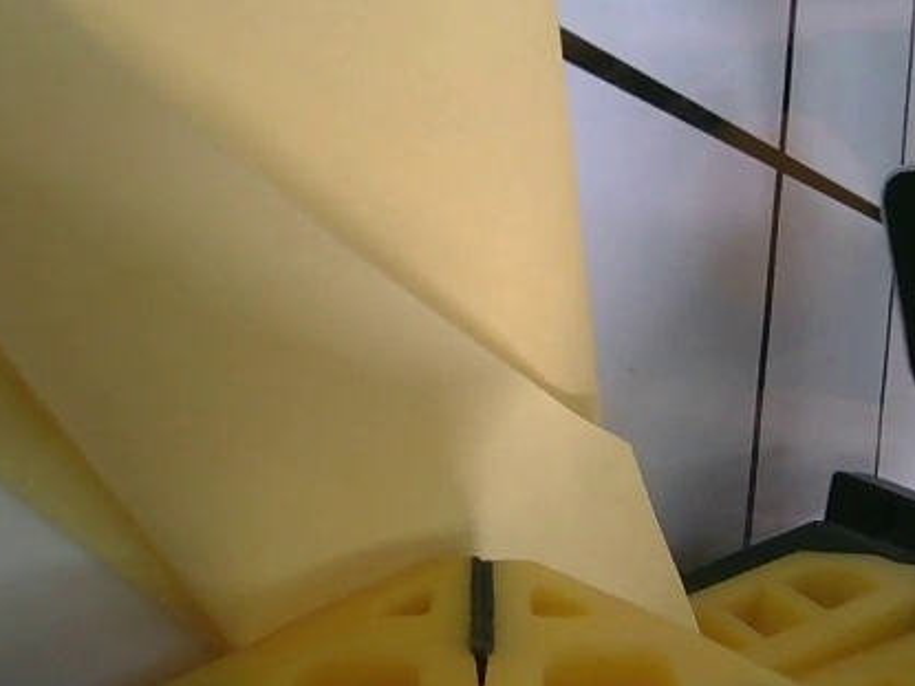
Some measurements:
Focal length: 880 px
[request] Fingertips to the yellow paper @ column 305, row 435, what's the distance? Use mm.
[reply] Approximately 30 millimetres
